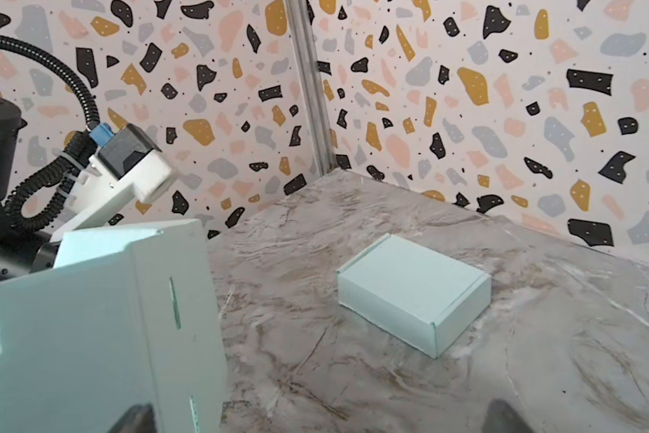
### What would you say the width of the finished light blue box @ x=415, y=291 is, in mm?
110 millimetres

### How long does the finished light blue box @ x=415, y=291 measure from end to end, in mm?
157 millimetres

